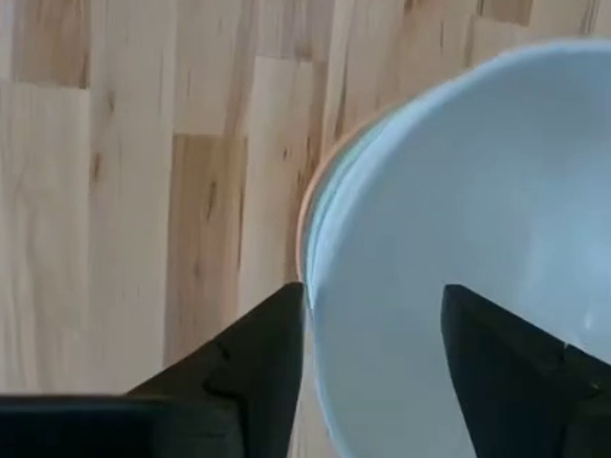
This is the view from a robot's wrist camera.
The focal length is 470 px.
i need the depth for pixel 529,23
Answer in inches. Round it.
Roughly 12 in from the viewpoint.
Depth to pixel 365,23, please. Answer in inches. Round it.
The depth is 11 in.
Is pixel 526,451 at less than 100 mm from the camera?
yes
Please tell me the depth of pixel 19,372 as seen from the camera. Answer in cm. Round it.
Roughly 29 cm from the viewpoint.
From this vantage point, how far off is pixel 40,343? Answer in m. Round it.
Around 0.29 m.
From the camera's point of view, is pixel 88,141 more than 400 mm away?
no
